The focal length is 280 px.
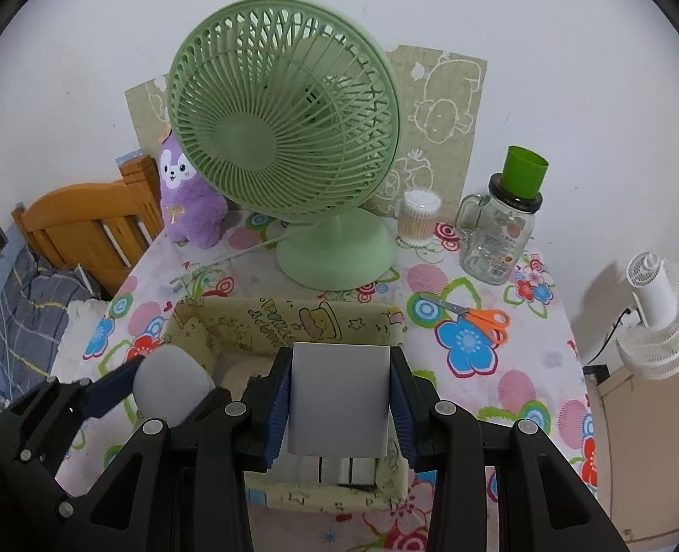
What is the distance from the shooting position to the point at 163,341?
20.1 cm

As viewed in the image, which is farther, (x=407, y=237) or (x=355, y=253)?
(x=407, y=237)

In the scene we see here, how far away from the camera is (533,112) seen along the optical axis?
0.984 ft

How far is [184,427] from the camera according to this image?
0.07 metres

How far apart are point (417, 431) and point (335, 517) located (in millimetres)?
208

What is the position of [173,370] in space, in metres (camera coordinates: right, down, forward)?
(-0.090, 0.051, 0.127)

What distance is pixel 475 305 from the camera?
13.47 inches

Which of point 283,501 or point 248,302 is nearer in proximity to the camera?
point 283,501

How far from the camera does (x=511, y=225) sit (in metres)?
0.29

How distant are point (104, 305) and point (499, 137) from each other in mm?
822

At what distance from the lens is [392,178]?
17.15 inches

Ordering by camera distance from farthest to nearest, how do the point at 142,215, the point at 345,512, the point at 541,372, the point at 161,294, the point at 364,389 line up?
the point at 142,215
the point at 161,294
the point at 541,372
the point at 345,512
the point at 364,389

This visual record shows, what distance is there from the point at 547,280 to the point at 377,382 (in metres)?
0.42

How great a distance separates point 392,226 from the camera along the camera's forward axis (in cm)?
45.5

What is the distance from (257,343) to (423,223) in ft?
0.92

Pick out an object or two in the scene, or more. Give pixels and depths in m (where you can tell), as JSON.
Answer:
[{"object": "white fan", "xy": [661, 314]}, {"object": "flat grey rectangular block", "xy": [339, 398], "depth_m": 0.102}, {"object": "green desk fan", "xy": [287, 145], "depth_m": 0.186}, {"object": "grey case", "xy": [171, 382], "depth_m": 0.123}]

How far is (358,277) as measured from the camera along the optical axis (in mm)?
370

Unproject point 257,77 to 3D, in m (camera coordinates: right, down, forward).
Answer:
(-0.055, -0.135, 0.150)
